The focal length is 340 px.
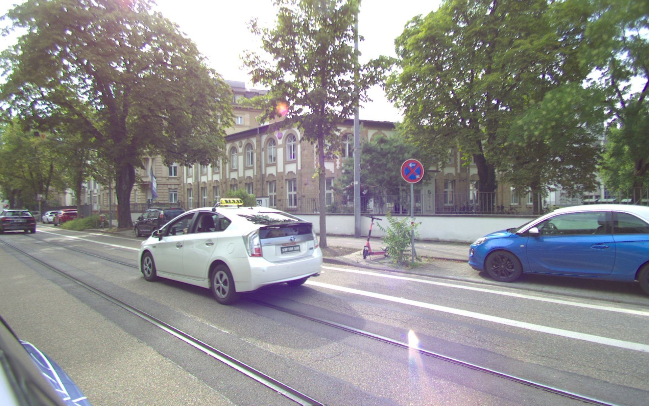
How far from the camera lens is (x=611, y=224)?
567 cm

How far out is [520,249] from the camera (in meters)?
6.44

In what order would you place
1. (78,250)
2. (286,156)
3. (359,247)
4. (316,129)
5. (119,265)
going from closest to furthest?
(359,247), (119,265), (316,129), (78,250), (286,156)

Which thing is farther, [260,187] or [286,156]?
[260,187]

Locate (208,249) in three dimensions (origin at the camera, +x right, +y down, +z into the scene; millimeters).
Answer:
(-1747, 724, 5313)

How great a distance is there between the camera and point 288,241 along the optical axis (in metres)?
4.31

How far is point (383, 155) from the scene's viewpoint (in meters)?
20.7

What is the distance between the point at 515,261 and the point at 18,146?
53341 millimetres

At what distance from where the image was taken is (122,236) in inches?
807

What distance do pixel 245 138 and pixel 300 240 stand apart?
27.6 metres

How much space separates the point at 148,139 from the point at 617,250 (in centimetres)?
2179

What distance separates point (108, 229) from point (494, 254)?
28.0 meters

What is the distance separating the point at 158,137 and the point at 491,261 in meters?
18.2

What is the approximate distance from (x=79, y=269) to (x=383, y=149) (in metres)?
16.7

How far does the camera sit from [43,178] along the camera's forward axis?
147 feet

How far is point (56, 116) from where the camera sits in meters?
22.2

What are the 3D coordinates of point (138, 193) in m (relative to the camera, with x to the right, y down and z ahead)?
(-25.20, -1.09, 47.06)

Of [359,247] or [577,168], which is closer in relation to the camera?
[359,247]

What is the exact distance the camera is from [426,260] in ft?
30.6

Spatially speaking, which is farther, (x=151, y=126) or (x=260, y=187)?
(x=260, y=187)

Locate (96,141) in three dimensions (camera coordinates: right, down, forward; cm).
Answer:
(-1505, -393, 2275)

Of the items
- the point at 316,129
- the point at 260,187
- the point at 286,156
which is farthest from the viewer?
the point at 260,187

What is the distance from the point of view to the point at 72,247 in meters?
14.4
